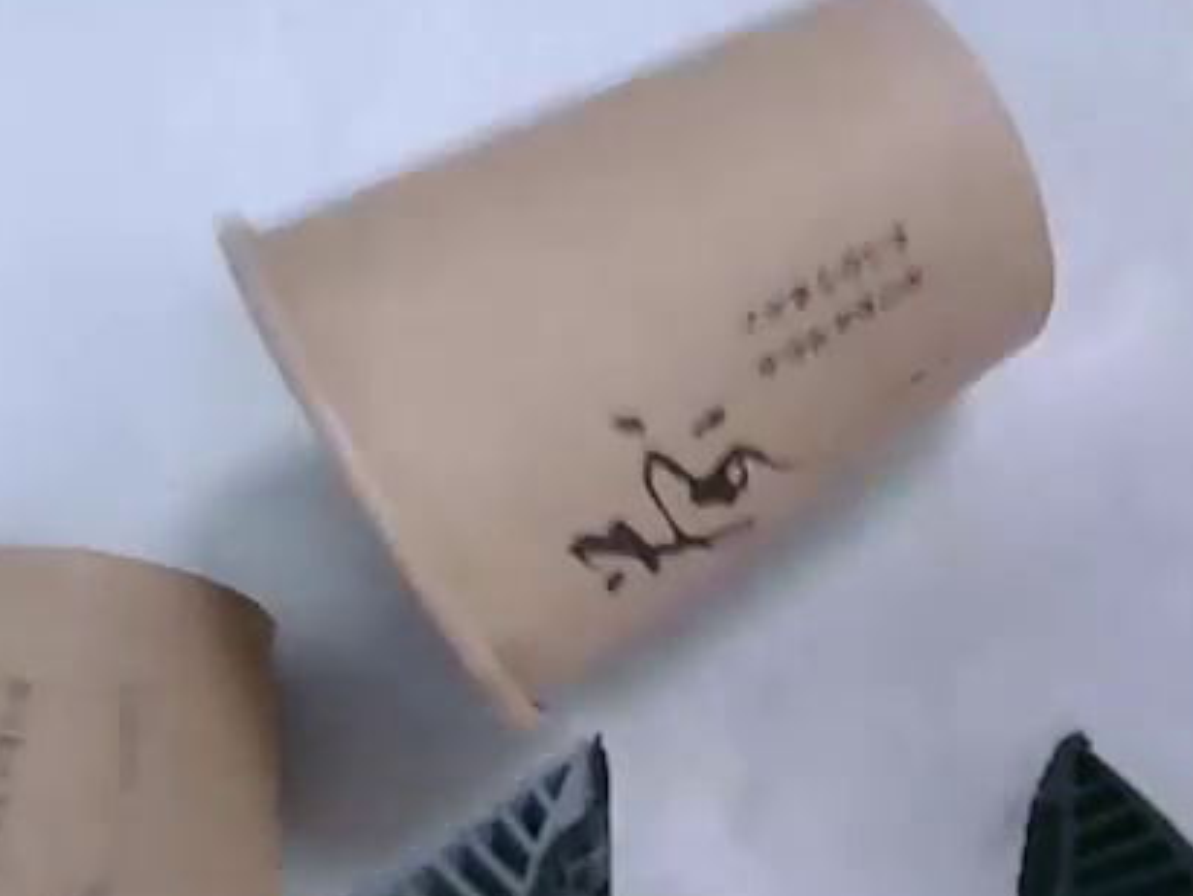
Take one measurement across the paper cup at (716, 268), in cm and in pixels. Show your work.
Physical size ≈ 8.0 cm
Opposite edges: (354, 488), (996, 99)
Apparent size = √((996 − 354)² + (488 − 99)²) = 751 px
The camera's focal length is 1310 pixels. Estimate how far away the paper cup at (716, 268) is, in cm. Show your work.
Distance = focal length × physical size ÷ apparent size = 1310 × 8.0 ÷ 751 = 14.0 cm
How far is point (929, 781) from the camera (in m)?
0.18
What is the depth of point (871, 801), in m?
0.18
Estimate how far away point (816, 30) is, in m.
0.14
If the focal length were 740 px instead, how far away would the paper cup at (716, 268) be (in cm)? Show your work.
Distance = focal length × physical size ÷ apparent size = 740 × 8.0 ÷ 751 = 7.9 cm
